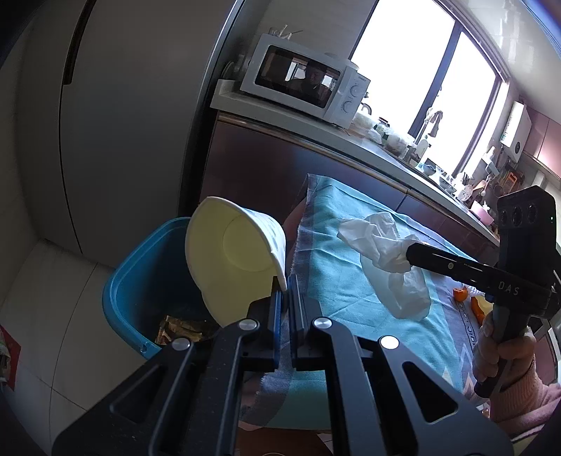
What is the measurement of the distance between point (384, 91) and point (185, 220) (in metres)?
1.398

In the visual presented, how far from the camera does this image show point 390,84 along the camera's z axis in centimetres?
103.4

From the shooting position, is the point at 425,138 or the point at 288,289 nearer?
the point at 288,289

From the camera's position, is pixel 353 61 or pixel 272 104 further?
pixel 353 61

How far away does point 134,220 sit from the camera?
61.0 centimetres

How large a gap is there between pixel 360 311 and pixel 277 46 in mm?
813

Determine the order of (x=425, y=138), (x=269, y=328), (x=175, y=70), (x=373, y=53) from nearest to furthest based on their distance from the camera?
(x=269, y=328) → (x=175, y=70) → (x=373, y=53) → (x=425, y=138)

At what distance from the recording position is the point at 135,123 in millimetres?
425

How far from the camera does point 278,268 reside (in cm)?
11.0

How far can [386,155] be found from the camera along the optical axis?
81.9cm

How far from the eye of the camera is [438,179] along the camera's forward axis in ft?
4.040

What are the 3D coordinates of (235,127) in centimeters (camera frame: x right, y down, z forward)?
(-13.6, -28.5, 56.3)

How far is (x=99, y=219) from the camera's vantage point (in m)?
0.586

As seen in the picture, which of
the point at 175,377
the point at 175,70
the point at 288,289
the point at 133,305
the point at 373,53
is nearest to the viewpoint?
the point at 175,377

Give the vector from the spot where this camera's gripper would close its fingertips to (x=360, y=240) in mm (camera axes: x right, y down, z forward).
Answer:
(66, -24, 46)

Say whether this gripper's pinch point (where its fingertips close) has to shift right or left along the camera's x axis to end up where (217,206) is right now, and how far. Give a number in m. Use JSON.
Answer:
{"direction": "left", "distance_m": 0.041}

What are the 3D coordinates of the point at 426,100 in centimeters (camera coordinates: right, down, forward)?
(101.6, -89.3, 108.1)

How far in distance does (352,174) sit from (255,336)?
0.687 metres

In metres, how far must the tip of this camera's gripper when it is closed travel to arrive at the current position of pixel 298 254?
0.140

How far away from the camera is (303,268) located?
0.808 ft

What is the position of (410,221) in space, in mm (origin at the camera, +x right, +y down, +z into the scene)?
(330, -14, 493)

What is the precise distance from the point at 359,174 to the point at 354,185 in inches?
1.63

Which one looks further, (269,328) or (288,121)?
(288,121)

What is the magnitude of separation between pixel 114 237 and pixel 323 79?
3.239ft

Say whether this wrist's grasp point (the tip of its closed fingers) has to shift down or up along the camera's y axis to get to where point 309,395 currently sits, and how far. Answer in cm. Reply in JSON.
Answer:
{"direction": "down", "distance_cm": 9.4}

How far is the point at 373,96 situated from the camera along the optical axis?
1.091 m

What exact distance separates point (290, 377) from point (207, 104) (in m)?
0.628
